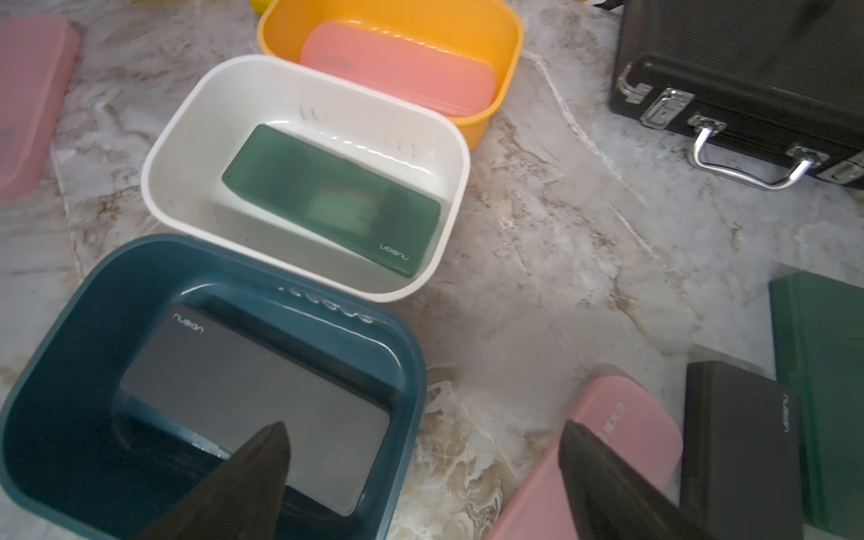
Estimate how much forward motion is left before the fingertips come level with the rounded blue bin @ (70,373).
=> About 90 mm along the axis.
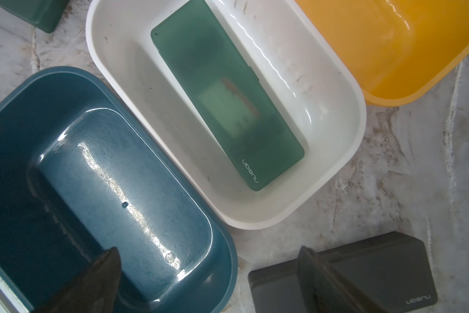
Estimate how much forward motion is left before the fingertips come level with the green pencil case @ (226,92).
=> About 146 mm along the axis.
